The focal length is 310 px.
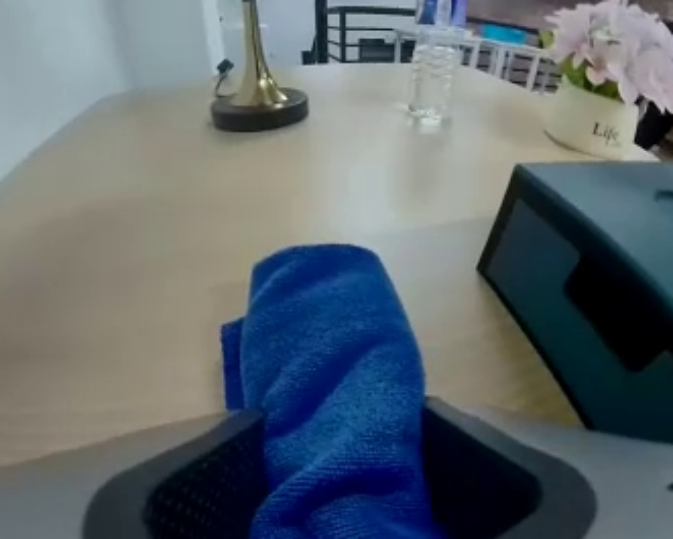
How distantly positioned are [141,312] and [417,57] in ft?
1.322

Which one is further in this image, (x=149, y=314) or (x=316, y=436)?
(x=149, y=314)

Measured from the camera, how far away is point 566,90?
307mm

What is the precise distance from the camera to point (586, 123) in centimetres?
30.1

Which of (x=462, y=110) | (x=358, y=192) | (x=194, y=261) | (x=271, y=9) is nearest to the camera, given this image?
(x=194, y=261)

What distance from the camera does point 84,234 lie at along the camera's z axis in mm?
204

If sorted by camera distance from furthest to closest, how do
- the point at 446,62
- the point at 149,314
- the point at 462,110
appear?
the point at 462,110, the point at 446,62, the point at 149,314

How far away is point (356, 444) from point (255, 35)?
41.4cm

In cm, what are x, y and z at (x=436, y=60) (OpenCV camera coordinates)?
(12.3, -25.7, 32.2)

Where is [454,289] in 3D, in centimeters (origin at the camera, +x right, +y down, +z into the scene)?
(6.7, 1.2, 16.7)

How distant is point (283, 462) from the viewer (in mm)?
79

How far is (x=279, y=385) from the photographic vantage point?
9.4 cm

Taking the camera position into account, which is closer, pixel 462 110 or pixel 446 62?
pixel 446 62

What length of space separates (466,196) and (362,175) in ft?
0.295

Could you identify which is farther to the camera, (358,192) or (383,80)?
(383,80)

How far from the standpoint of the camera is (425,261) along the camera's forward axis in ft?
0.604

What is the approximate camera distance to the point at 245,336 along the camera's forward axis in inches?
4.17

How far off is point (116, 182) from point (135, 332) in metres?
0.205

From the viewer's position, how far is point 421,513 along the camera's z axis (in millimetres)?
70

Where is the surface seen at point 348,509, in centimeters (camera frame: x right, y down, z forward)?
(0.3, 6.1, 6.7)

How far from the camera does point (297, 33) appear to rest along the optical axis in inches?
171.82

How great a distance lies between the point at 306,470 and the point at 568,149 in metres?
0.455

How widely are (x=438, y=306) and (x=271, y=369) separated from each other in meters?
0.098
